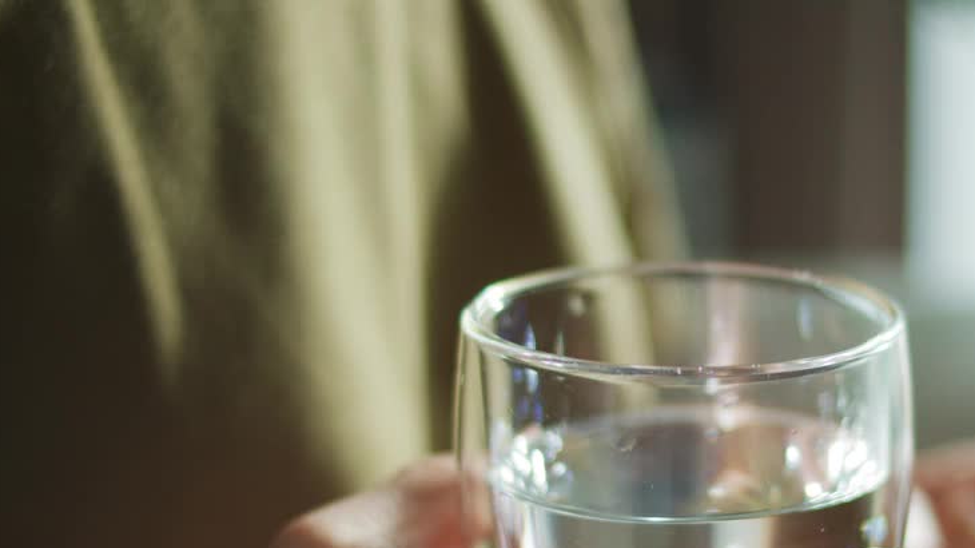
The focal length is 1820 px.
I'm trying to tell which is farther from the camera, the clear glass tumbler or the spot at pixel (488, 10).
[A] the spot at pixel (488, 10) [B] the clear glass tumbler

A

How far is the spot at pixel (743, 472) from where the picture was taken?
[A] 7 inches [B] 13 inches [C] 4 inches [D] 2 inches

B

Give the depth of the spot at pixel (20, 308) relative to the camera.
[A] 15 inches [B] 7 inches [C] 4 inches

A

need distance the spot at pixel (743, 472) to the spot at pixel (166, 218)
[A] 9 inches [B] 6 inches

B

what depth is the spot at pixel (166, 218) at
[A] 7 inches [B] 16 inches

B

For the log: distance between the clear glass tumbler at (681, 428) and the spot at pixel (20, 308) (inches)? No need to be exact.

6 inches

